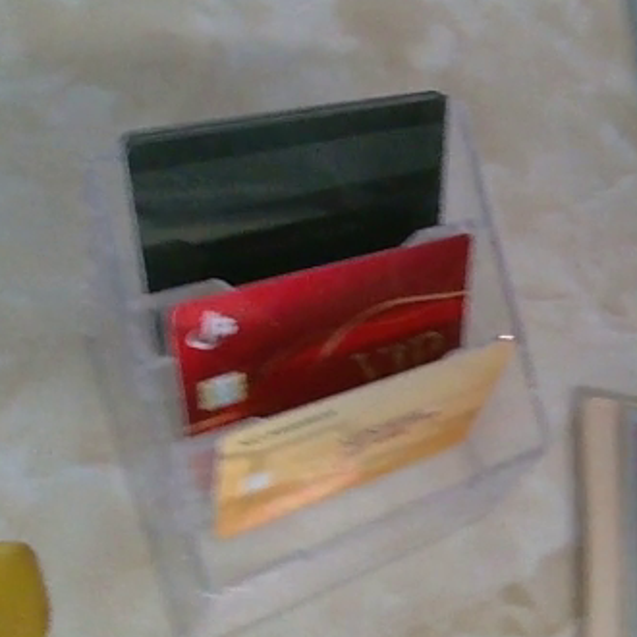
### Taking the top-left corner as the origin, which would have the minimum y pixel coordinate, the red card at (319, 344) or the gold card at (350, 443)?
the red card

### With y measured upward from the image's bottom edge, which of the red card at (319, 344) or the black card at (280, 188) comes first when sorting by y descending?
the black card

